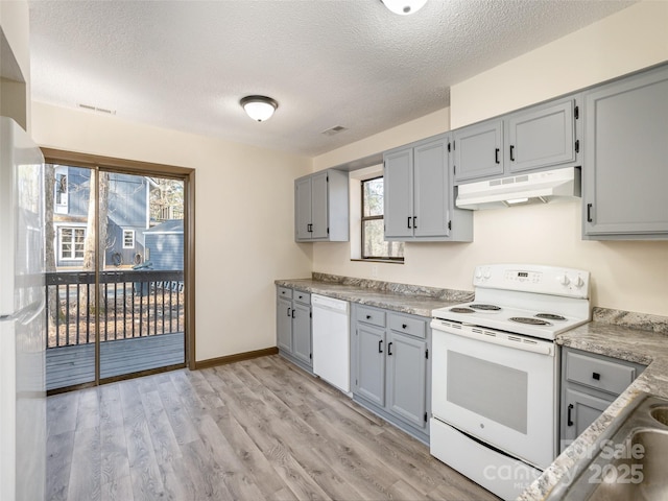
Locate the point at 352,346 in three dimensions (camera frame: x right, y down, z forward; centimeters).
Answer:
(17, 88, 304)

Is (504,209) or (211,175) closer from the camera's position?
(504,209)

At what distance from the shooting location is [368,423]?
8.79 feet

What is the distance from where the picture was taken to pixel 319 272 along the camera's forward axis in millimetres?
4621

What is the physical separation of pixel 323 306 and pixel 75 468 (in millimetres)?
2170

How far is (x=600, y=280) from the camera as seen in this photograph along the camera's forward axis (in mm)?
2025

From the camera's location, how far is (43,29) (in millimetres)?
1956

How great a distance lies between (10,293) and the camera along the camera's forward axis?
111cm

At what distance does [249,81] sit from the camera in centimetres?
258

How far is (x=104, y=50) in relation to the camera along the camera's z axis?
7.09ft

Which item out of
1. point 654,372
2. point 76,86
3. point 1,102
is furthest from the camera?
point 76,86

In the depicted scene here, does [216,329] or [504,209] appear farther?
[216,329]

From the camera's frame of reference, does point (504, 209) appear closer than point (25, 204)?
No

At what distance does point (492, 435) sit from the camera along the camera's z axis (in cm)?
191

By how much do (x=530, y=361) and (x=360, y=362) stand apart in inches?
59.1

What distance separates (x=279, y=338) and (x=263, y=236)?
1.35m

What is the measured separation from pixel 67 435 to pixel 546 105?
4.02 metres

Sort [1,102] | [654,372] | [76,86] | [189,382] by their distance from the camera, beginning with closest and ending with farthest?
1. [654,372]
2. [1,102]
3. [76,86]
4. [189,382]

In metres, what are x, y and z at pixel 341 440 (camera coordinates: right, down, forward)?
(0.06, 1.40, 2.42)

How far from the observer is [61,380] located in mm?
3275

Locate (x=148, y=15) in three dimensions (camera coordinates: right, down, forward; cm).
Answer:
(-103, -131, 185)

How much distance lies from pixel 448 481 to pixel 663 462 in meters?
1.42

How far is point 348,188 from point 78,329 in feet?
10.8
